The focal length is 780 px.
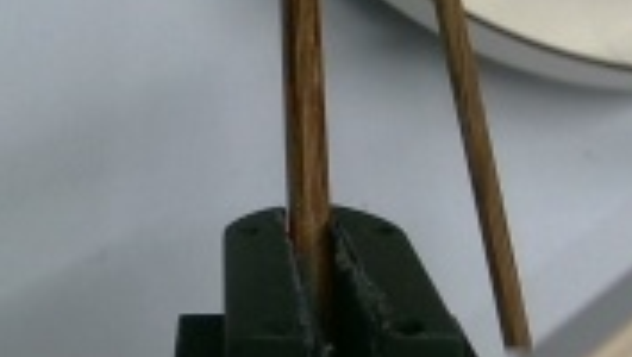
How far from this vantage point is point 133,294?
16.0 cm

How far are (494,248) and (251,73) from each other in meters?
0.073

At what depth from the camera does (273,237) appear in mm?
92

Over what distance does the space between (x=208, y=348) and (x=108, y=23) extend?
131 mm

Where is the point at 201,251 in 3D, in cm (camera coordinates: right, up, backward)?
(-2.5, -1.6, -16.9)

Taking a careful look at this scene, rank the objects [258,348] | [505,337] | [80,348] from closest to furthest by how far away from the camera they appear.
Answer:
[258,348]
[80,348]
[505,337]

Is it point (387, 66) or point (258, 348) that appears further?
point (387, 66)

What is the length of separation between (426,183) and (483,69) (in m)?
0.043

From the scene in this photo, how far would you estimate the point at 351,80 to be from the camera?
0.667 feet

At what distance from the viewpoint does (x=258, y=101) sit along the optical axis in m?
0.193

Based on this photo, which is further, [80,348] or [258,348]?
[80,348]

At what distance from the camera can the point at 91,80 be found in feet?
0.602

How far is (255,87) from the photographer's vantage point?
0.194 m

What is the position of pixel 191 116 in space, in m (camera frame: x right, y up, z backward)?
(-0.030, 0.015, -0.186)

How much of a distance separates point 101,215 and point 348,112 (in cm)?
6.8

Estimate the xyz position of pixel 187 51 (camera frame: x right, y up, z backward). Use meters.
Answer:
(-0.033, 0.032, -0.194)

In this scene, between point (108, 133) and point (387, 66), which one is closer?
point (108, 133)

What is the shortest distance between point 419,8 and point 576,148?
0.058 m

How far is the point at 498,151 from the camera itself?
0.670 ft

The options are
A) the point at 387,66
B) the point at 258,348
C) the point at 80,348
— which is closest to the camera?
the point at 258,348

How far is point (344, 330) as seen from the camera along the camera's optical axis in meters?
0.085

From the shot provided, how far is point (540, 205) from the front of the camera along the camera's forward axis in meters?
0.199

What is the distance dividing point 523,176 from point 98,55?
110 millimetres
